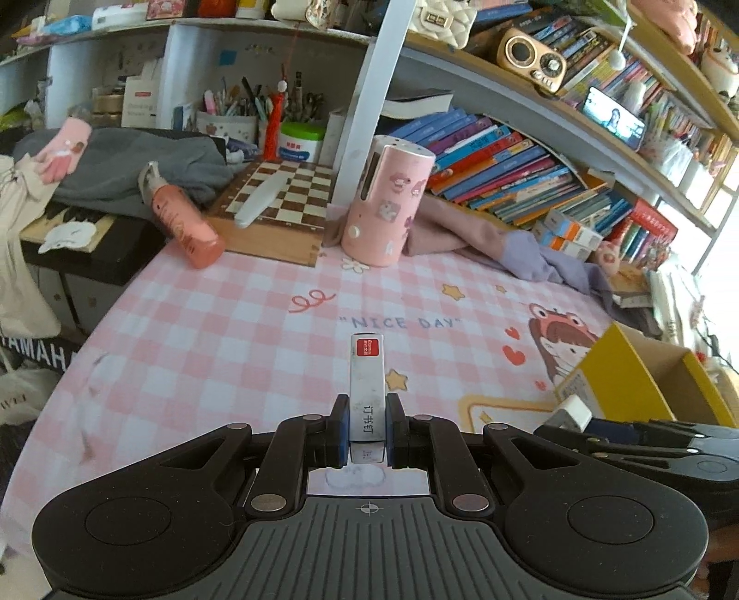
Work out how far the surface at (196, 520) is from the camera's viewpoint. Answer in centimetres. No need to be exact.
5 centimetres.
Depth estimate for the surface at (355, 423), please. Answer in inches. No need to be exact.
5 inches.
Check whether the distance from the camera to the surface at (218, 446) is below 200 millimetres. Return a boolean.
True
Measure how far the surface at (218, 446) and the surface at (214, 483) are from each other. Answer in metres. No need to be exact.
0.02 metres.
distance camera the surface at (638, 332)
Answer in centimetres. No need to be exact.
32 centimetres.
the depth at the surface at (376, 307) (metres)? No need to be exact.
0.40 metres.
